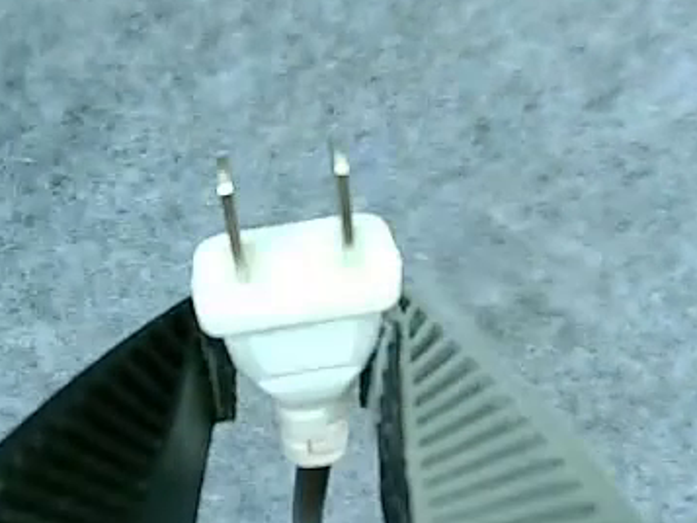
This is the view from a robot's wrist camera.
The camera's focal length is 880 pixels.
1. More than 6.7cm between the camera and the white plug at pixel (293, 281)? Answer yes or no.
yes
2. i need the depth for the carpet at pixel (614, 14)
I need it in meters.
approximately 0.159m
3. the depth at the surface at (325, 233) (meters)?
approximately 0.116m
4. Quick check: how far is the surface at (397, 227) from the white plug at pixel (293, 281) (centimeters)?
approximately 6.9cm
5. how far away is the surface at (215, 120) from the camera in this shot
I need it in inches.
approximately 6.4in
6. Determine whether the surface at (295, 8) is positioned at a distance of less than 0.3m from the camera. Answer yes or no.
yes
